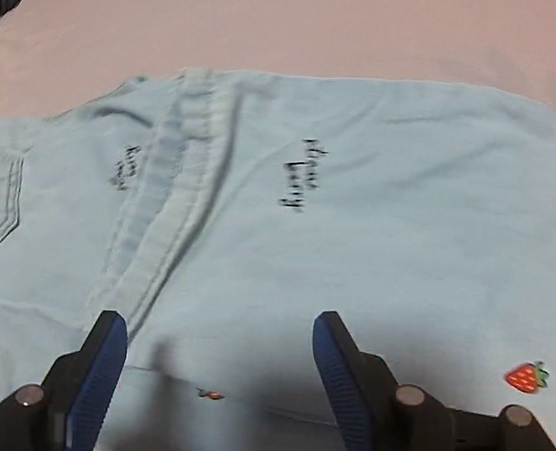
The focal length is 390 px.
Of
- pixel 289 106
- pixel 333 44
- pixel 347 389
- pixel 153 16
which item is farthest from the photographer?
pixel 153 16

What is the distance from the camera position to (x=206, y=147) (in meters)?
0.174

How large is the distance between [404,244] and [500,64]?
170 mm

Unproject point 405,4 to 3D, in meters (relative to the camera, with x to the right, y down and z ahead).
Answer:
(0.107, -0.172, 0.261)

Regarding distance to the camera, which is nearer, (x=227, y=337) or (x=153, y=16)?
(x=227, y=337)

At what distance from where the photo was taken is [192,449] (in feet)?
0.388

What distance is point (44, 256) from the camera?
0.166 meters

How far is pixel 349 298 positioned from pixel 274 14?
0.228 m

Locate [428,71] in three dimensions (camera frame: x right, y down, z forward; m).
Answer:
(0.097, -0.093, 0.216)

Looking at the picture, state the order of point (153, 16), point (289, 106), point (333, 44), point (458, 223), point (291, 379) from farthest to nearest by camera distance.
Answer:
1. point (153, 16)
2. point (333, 44)
3. point (289, 106)
4. point (458, 223)
5. point (291, 379)

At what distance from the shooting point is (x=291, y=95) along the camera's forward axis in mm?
189

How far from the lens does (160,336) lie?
0.137m

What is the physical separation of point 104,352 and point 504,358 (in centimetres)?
13.5

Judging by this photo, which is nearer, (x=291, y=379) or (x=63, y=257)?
(x=291, y=379)

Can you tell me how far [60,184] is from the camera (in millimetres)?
185

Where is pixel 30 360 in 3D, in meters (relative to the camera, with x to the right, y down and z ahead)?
(-0.105, 0.061, 0.137)

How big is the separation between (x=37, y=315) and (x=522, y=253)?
0.710ft

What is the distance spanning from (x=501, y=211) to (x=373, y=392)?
11.5 cm

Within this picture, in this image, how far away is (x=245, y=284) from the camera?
0.474 feet

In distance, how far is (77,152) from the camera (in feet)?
0.633

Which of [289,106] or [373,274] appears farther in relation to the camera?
[289,106]

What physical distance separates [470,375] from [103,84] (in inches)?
11.08

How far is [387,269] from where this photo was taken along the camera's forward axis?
144 millimetres
